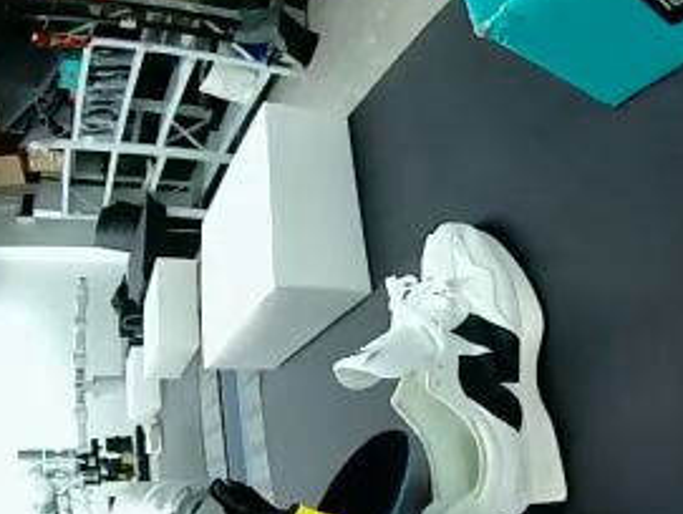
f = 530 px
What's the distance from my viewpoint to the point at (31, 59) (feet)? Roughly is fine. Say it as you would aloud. ten feet
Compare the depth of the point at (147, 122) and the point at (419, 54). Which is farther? the point at (147, 122)
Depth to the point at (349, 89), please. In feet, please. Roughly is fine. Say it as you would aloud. nine feet
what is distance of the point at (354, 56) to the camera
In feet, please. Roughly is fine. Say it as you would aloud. nine feet
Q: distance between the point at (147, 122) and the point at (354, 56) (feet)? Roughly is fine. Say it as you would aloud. eight feet
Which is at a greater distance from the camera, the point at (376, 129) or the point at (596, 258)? the point at (376, 129)
